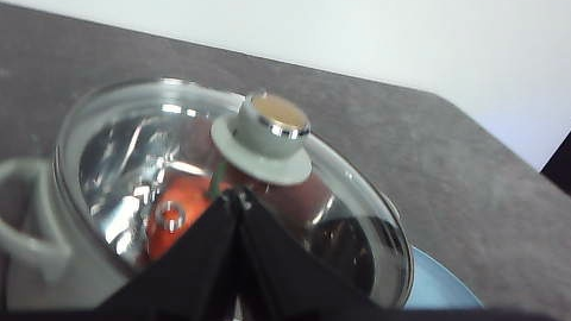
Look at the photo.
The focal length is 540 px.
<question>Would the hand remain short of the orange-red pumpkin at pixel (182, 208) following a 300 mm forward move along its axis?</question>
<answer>Nope</answer>
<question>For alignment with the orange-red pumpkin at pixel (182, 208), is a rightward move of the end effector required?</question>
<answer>Nope</answer>
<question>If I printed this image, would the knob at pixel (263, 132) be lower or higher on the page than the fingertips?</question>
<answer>Higher</answer>
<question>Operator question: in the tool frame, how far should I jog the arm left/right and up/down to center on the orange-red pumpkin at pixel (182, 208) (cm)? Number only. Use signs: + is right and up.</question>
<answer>(-3.7, -13.0)</answer>
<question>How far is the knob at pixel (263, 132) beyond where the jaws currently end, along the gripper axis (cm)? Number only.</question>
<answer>17.6</answer>
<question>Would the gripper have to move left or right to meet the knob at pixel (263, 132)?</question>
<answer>right</answer>
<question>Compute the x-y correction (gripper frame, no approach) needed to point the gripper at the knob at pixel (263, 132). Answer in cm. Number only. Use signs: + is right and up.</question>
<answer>(1.6, -5.9)</answer>
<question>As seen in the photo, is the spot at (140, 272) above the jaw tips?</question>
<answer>Nope</answer>
